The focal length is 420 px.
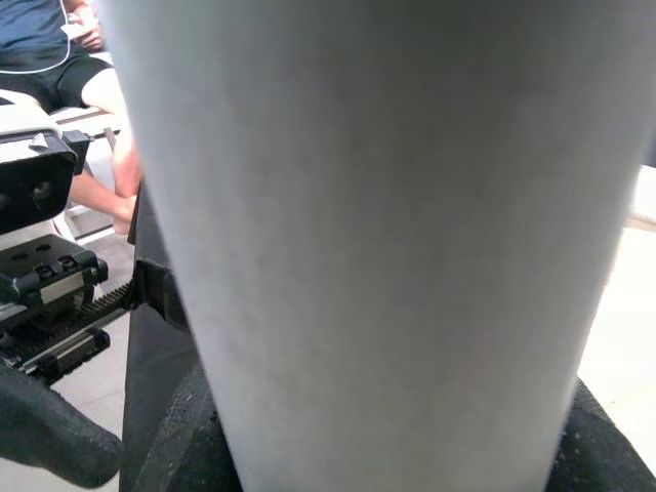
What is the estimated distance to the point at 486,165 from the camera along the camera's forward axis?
0.04 meters

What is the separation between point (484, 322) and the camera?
43mm

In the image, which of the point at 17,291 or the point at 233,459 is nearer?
the point at 233,459

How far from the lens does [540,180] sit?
0.04m

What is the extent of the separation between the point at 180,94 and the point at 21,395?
15.3cm

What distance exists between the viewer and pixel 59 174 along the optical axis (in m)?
0.16

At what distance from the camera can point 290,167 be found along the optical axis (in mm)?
38

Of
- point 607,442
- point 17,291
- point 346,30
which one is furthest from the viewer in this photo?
point 17,291

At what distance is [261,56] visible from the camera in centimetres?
3.5

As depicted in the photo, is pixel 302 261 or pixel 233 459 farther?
pixel 233 459

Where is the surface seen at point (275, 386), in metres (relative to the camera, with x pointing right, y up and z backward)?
(-0.007, -0.018, -0.052)

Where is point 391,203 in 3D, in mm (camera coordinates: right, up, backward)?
(6, 3, -37)

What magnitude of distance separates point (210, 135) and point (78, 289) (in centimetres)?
15.5

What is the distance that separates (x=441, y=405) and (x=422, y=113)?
1.28 inches

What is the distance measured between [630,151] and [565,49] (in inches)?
0.53

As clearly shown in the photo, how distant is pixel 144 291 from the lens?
0.19 m

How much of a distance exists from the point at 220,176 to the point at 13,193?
0.14 m

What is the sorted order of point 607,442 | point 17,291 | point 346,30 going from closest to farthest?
1. point 346,30
2. point 607,442
3. point 17,291

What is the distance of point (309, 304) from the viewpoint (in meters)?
0.04

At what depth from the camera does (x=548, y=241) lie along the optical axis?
4.0cm

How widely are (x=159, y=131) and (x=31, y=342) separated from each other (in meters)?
0.15

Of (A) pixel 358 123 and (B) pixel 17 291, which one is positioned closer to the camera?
(A) pixel 358 123

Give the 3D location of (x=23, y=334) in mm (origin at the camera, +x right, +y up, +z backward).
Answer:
(-112, -34, -152)
